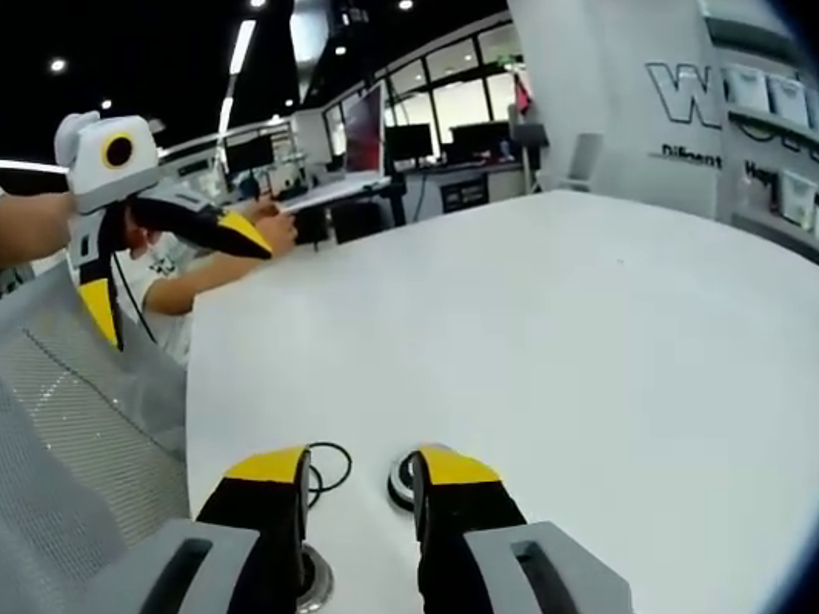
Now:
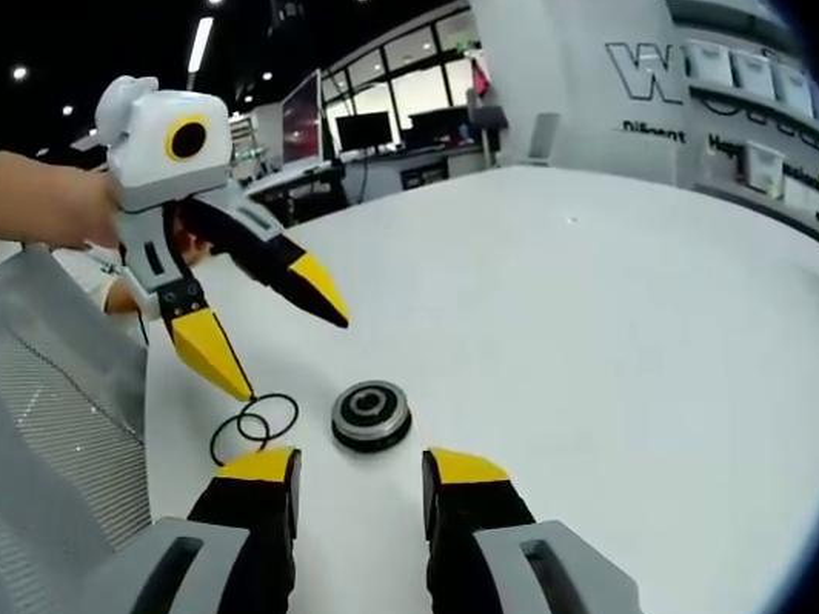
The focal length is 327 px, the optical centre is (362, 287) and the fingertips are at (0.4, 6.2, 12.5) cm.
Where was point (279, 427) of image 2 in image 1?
[333, 479]
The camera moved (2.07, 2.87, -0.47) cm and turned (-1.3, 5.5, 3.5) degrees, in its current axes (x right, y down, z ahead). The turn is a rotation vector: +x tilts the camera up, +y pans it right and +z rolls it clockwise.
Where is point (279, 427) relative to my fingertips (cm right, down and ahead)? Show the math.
In image 1: (333, 479)
Lens distortion: too large to triangulate
Depth by eye ≈ 18.5 cm
Right of the camera ≈ -5.1 cm
Down from the camera ≈ 8.6 cm
Offset = (right, down, depth) - fingertips = (-5.1, 8.6, 18.5) - (0.4, 6.2, 12.5) = (-5.5, 2.4, 6.0) cm
Between the fingers? no
